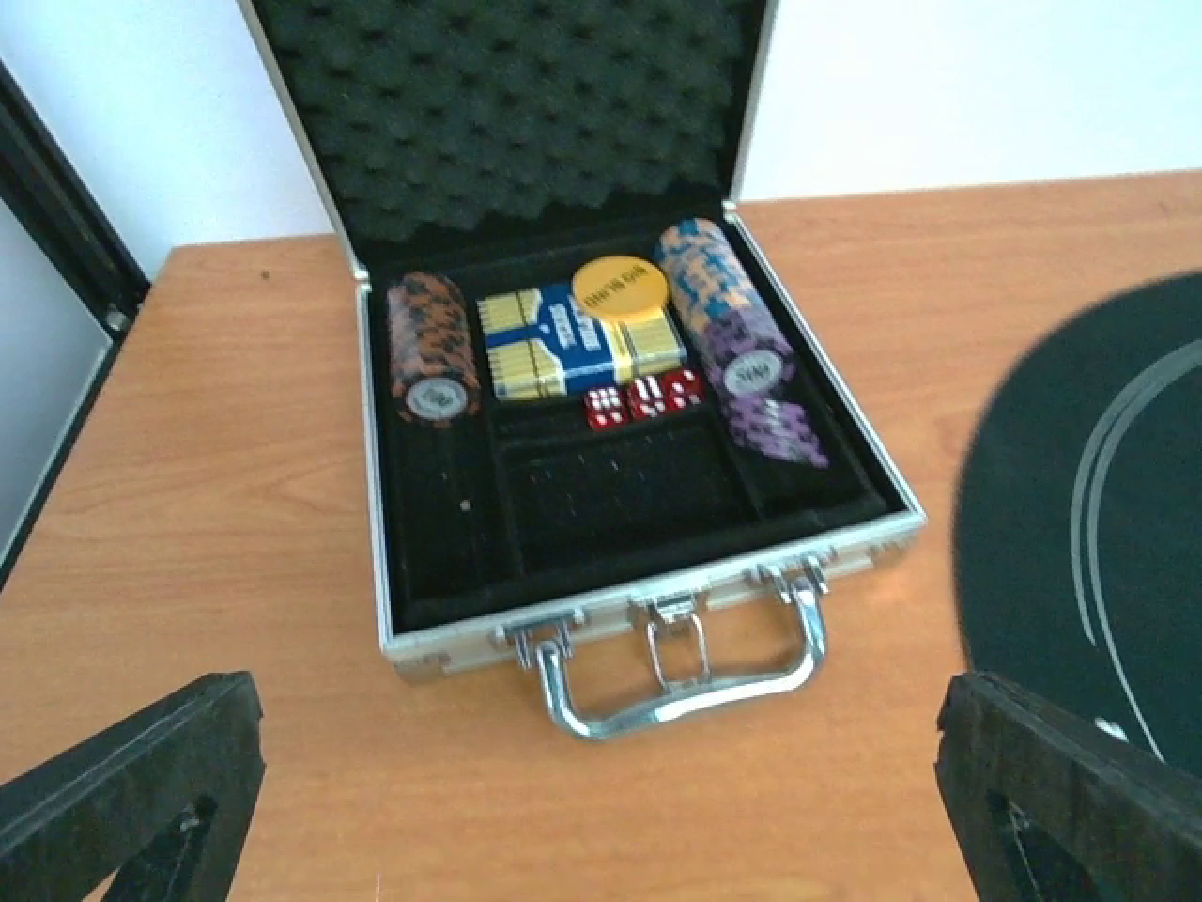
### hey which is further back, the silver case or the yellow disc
The yellow disc

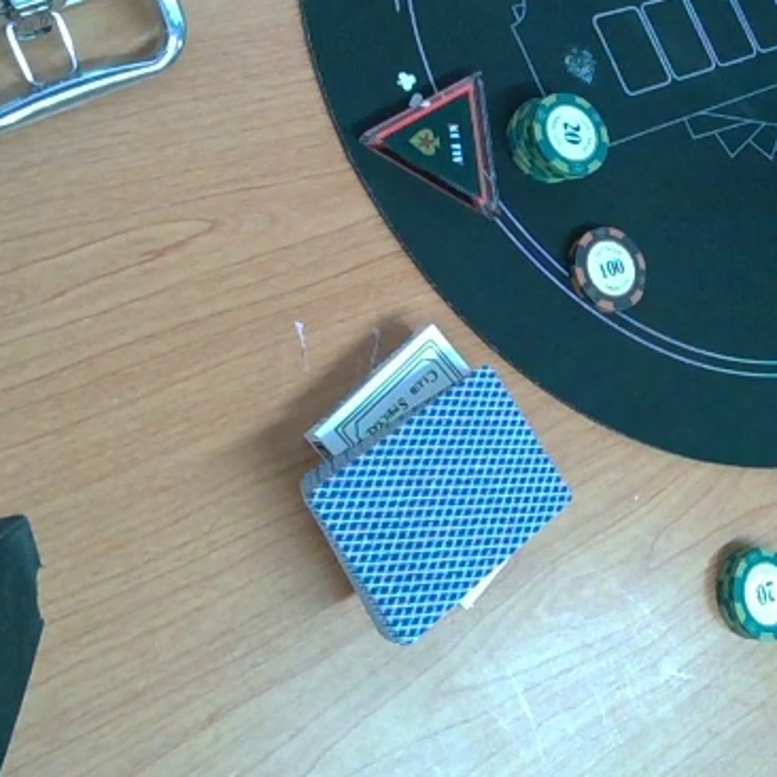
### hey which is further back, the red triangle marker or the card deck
The red triangle marker

